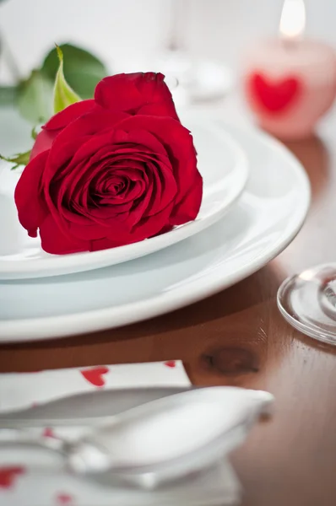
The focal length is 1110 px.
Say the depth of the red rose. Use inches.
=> 18.3 in
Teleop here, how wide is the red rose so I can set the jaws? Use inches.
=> 3.1 in
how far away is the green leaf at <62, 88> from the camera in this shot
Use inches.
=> 20.6 in
